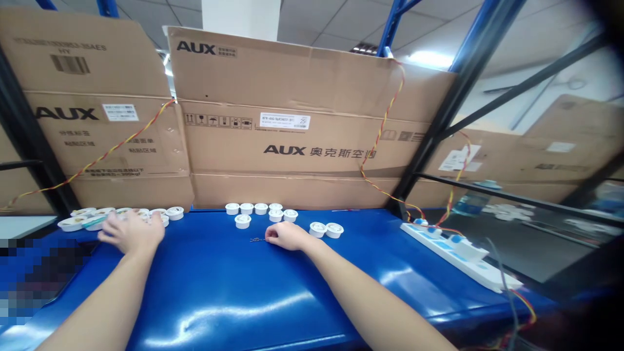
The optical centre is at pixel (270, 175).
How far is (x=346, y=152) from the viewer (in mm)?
507

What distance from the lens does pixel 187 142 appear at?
0.454 m

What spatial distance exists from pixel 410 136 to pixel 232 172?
621 millimetres

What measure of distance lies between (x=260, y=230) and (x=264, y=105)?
47.4cm

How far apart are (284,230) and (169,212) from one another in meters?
0.374

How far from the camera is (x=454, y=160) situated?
0.609m

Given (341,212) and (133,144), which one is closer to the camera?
(133,144)

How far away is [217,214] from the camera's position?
55.2cm

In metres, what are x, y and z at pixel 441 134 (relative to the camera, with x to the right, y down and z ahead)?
(0.566, -0.181, 0.510)

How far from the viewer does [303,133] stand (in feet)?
1.526

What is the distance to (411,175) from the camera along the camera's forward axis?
0.579 m

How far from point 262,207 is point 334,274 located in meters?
0.322

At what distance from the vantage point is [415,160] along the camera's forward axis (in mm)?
558

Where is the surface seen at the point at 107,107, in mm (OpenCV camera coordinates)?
(-397, -224, 380)

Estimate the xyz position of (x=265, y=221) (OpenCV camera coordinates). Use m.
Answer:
(-0.012, 0.203, 0.522)

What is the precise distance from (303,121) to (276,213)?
0.385m

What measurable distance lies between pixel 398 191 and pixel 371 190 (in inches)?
4.65

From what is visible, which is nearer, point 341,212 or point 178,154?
point 178,154

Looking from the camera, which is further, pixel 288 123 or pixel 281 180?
pixel 281 180

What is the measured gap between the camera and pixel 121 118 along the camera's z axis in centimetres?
39.3

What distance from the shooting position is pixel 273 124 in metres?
0.444
